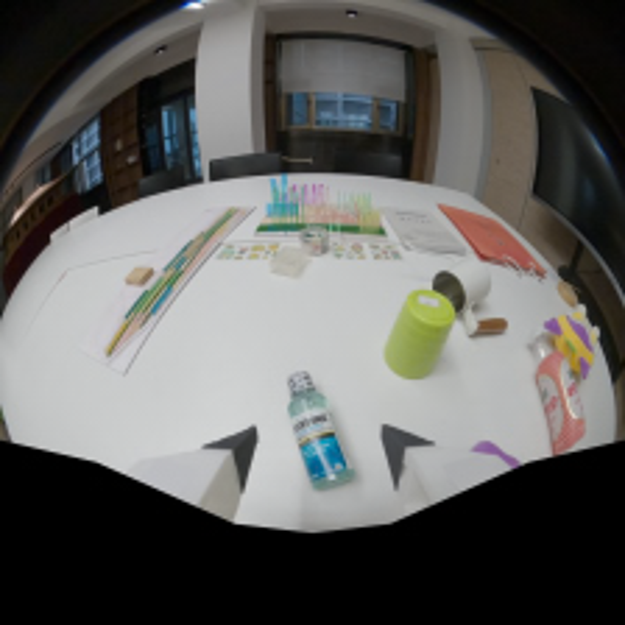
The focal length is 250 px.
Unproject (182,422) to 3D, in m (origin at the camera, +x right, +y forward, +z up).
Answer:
(-0.147, 0.227, -0.123)

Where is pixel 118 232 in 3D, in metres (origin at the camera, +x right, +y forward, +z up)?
(-0.771, 0.691, 0.324)

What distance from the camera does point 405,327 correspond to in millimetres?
238

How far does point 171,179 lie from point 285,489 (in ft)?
6.752

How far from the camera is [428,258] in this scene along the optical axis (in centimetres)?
47.0

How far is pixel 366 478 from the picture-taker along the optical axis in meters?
0.190

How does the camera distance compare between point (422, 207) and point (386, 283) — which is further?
point (422, 207)

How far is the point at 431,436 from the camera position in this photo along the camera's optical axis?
0.216m

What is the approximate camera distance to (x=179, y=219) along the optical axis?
26.71 inches

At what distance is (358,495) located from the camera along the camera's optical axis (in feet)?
0.584

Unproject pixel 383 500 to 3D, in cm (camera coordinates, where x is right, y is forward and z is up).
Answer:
(6.7, 17.1, -17.6)

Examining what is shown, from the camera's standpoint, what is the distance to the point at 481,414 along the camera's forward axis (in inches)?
8.86

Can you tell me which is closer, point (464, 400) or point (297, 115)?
point (464, 400)

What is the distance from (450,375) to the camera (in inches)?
10.63

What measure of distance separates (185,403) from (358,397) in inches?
7.91

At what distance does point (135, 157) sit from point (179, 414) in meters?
5.703

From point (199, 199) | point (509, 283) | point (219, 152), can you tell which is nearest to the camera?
point (509, 283)

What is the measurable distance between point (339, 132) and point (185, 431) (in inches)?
191.57

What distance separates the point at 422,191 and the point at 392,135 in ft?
12.966

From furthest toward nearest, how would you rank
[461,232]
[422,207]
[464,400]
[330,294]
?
[422,207] > [461,232] > [330,294] > [464,400]

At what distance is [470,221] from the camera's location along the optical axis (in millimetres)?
641

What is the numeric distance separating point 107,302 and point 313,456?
50.6 centimetres

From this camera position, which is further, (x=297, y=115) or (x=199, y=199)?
(x=297, y=115)
